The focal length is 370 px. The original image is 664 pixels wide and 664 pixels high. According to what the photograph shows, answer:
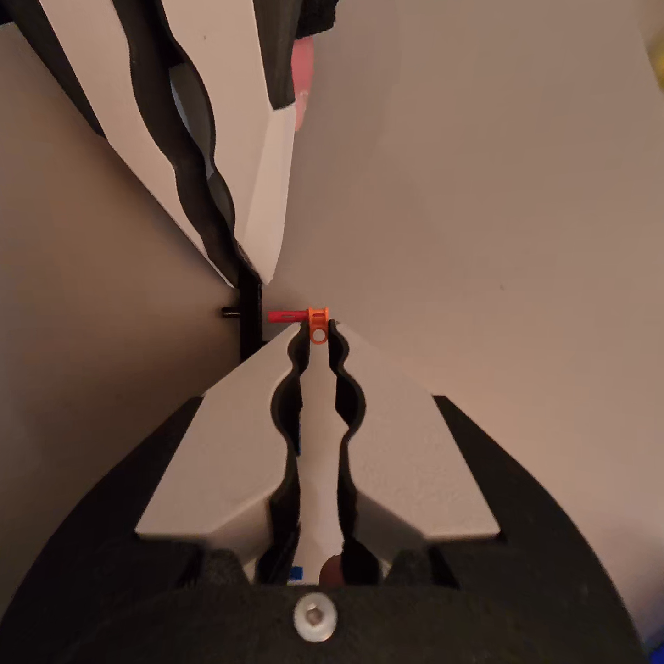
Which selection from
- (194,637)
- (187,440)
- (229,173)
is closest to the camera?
(194,637)

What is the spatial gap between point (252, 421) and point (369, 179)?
145 mm

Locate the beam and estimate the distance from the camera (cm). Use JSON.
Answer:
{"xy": [251, 316], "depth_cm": 15.8}

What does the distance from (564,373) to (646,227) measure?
111 millimetres

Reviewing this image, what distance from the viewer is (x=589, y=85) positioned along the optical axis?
0.776 ft

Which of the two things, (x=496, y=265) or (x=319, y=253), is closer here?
(x=319, y=253)

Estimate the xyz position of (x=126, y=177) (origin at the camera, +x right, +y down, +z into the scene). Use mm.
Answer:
(-85, -62, 154)

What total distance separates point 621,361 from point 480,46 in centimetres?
19.5

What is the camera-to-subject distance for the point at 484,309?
201 mm

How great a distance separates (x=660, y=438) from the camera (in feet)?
0.758

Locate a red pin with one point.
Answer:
(284, 316)

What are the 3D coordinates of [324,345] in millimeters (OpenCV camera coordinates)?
(-4, 7, 173)

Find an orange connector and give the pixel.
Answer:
(318,326)

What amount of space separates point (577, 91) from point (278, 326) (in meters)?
0.227

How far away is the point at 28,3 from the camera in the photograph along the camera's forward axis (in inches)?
4.22

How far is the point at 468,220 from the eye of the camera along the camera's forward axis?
0.665 feet

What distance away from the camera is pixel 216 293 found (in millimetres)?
160

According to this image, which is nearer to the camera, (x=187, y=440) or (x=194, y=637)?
(x=194, y=637)

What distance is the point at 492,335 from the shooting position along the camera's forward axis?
201 millimetres

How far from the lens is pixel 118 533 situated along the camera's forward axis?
0.059 meters
